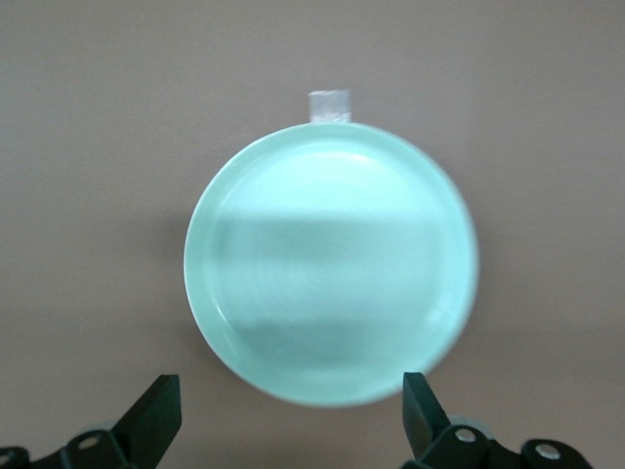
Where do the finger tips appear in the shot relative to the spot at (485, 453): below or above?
above
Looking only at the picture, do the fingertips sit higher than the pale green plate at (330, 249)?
no
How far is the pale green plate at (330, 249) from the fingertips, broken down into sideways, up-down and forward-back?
0.8 inches to the right; 1.8 inches up; 3.7 inches forward
